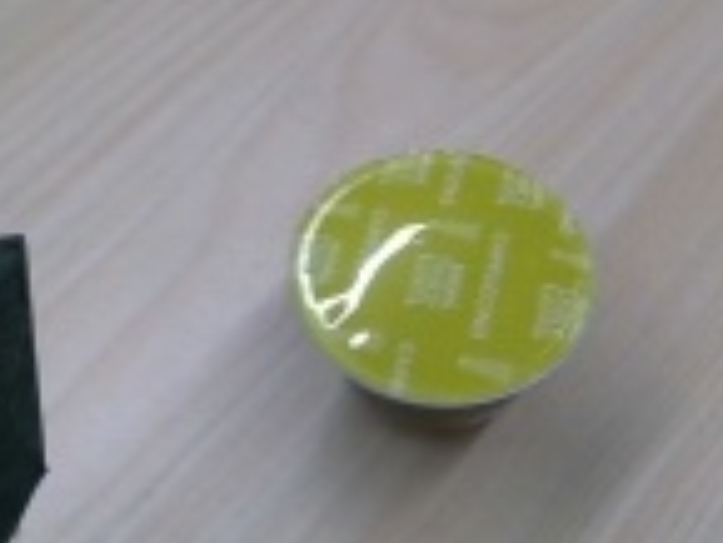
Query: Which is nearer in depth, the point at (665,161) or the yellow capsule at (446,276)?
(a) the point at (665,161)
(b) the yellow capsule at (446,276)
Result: b
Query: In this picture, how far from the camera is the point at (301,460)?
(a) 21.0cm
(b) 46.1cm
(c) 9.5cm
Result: a
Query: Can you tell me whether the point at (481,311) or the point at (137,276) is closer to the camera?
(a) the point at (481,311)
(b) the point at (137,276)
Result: a
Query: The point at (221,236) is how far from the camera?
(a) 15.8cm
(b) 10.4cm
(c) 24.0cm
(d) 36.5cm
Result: c
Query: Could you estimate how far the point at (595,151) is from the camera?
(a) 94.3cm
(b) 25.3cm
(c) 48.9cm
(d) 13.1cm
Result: b
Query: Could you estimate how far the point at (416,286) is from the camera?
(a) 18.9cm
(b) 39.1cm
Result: a
